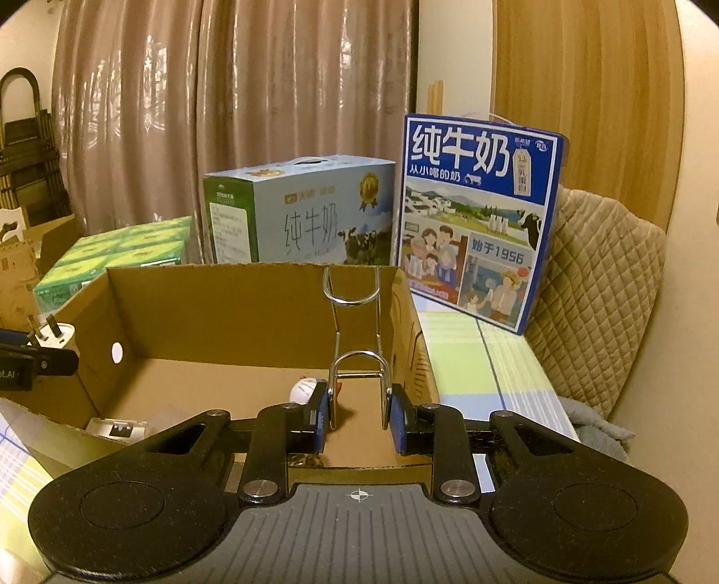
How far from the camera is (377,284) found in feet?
1.029

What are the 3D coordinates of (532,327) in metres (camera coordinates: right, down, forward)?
(0.305, 0.029, 0.538)

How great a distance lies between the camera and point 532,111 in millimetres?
430

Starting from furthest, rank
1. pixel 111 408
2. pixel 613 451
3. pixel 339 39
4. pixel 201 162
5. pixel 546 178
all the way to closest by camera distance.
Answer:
pixel 201 162 → pixel 339 39 → pixel 613 451 → pixel 546 178 → pixel 111 408

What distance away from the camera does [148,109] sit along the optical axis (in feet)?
3.534

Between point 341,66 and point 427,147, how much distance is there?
0.931 meters

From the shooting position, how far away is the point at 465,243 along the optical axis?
44.7 cm

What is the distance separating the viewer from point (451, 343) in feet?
1.408

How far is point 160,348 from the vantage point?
361 mm

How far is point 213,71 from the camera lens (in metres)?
0.990

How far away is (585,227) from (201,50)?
1445mm

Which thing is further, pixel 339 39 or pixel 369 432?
pixel 339 39

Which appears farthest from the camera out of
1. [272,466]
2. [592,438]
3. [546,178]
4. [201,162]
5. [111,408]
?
[201,162]

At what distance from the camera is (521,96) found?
42.0 cm

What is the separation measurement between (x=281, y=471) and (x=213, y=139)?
1.406m

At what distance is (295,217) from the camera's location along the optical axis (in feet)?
1.268

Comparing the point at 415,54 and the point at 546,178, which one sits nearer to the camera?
the point at 546,178

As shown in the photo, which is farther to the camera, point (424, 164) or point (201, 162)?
point (201, 162)

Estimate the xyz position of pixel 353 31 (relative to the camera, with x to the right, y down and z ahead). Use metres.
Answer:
(-0.021, -1.058, 0.945)

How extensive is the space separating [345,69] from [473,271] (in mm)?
1044

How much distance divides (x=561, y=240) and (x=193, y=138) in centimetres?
138.6

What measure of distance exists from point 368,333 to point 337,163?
253 millimetres

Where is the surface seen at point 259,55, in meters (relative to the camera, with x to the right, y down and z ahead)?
(-0.405, -1.042, 1.034)
